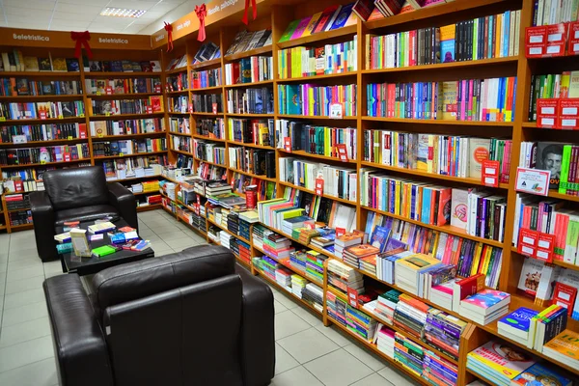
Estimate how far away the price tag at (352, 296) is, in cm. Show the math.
Endpoints: (352, 288), (353, 306)
Physical size ≈ 13.3 cm
Size in pixels = sqrt((353 - 352)^2 + (306 - 288)^2) = 18 px
Focal length ≈ 420 px
Depth = focal length * physical size / size in pixels = 420 * 13.3 / 18 = 310.3 cm
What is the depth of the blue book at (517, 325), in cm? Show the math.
Endpoints: (497, 321), (529, 331)
Physical size ≈ 16.0 cm
Size in pixels = sqrt((529 - 497)^2 + (331 - 321)^2) = 34 px
Depth = focal length * physical size / size in pixels = 420 * 16.0 / 34 = 197.6 cm
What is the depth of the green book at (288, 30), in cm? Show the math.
Endpoints: (297, 19), (282, 42)
Physical size ≈ 24.7 cm
Size in pixels = sqrt((297 - 282)^2 + (42 - 19)^2) = 27 px
Depth = focal length * physical size / size in pixels = 420 * 24.7 / 27 = 384.2 cm
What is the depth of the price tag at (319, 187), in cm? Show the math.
Endpoints: (320, 177), (318, 195)
Physical size ≈ 15.4 cm
Size in pixels = sqrt((320 - 318)^2 + (195 - 177)^2) = 18 px
Depth = focal length * physical size / size in pixels = 420 * 15.4 / 18 = 359.3 cm
